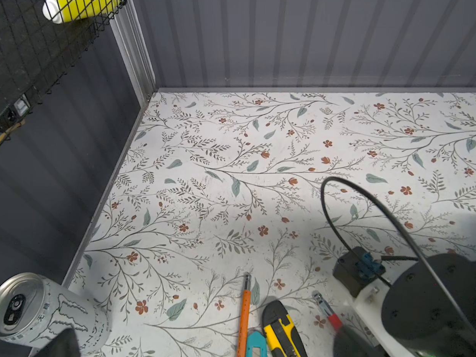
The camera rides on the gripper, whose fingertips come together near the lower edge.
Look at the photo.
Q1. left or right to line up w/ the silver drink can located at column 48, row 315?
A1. left

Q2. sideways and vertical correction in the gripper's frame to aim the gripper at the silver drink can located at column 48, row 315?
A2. 0.144 m left; 0.113 m down

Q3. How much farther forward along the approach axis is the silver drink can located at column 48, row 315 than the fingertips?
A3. approximately 0.109 m

